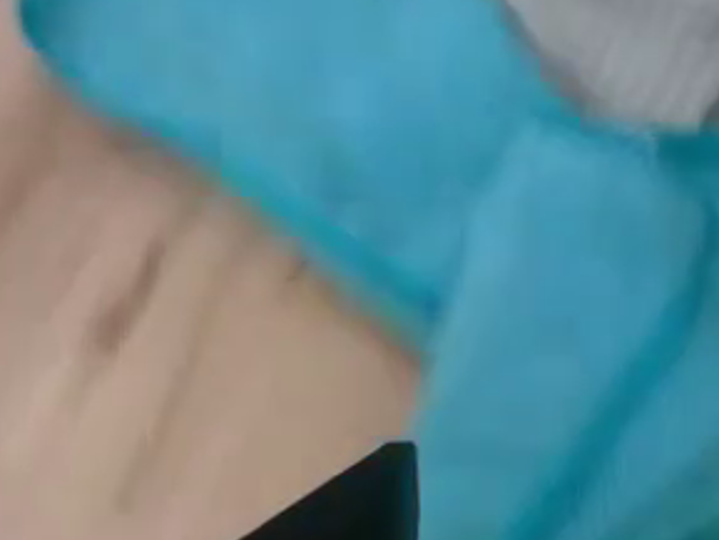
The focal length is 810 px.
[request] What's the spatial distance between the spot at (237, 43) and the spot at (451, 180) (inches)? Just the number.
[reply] 3.1
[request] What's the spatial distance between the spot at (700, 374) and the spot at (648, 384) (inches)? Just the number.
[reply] 0.5
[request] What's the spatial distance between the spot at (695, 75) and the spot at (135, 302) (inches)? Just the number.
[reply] 7.1
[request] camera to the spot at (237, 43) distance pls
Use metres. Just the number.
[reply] 0.257
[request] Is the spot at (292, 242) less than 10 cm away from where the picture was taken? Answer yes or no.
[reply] No
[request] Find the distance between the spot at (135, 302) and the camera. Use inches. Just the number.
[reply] 9.0
